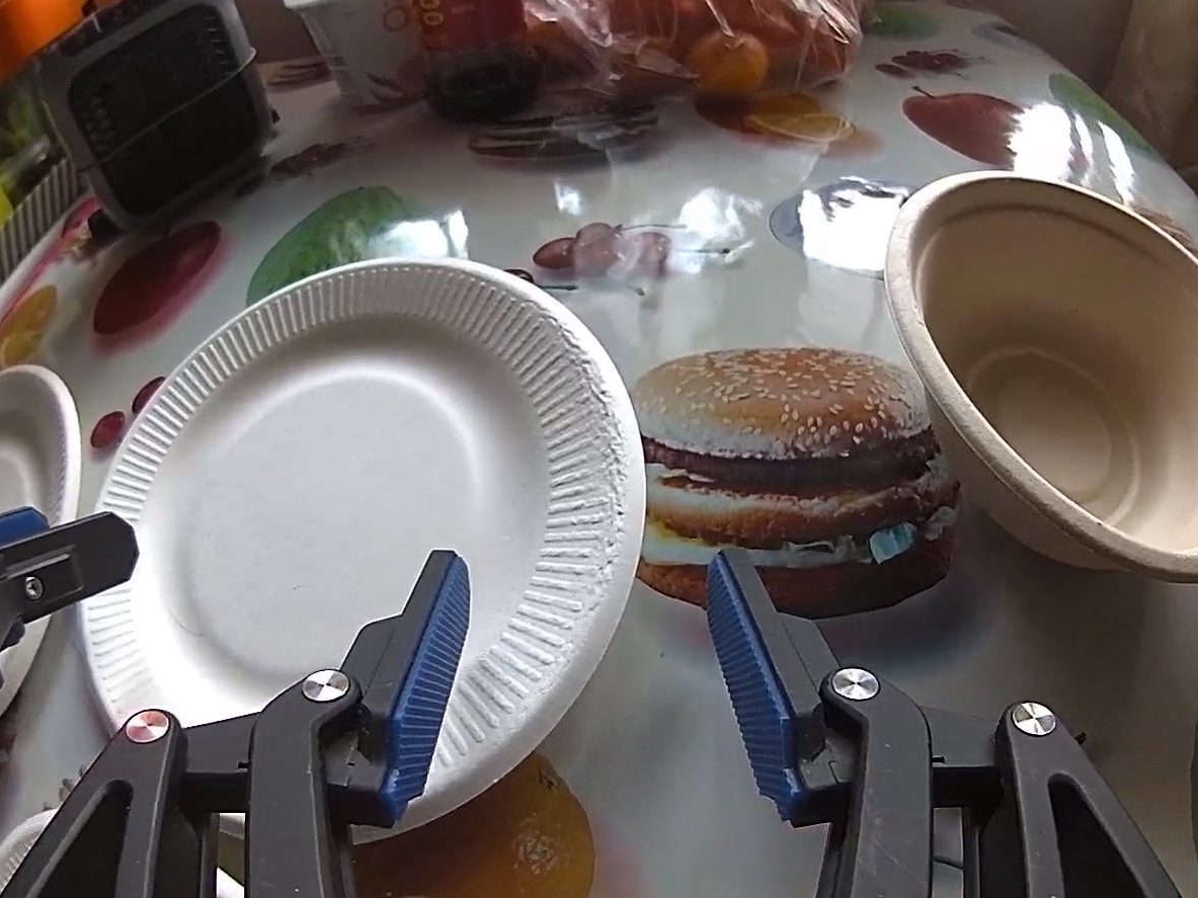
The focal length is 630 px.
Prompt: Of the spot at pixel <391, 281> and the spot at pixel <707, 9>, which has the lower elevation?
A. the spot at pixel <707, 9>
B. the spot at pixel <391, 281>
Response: B.

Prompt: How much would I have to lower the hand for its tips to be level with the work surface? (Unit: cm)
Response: 1.7 centimeters.

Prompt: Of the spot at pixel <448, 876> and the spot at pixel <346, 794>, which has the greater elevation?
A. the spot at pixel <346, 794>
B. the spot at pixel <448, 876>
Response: A.

